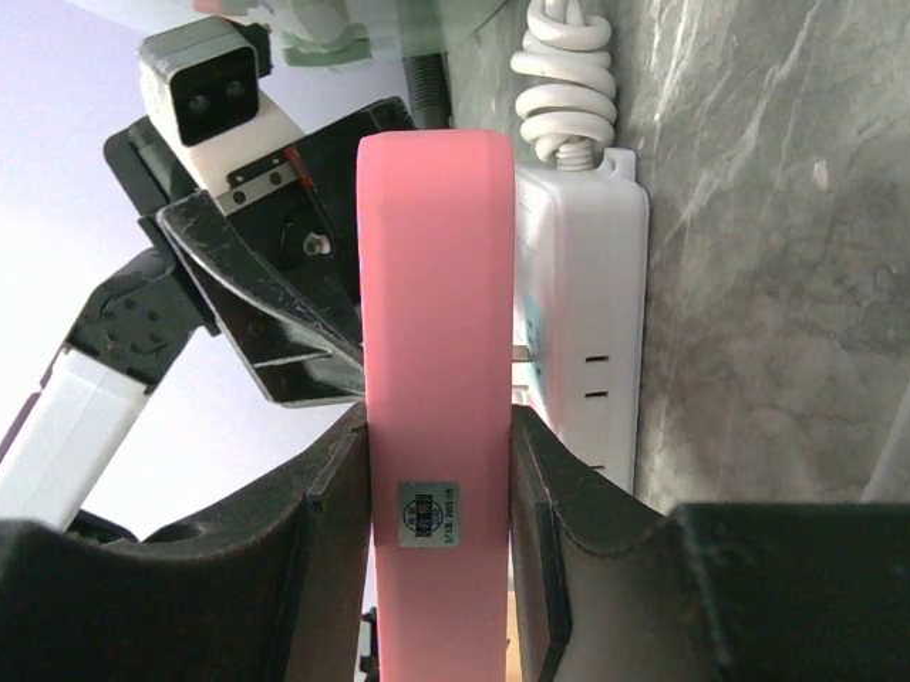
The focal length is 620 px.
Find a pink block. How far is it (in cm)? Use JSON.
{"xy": [432, 174], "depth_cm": 11.3}
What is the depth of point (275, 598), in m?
0.069
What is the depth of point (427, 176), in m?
0.114
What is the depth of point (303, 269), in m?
0.298
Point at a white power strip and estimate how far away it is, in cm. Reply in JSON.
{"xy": [583, 209], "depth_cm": 18.7}
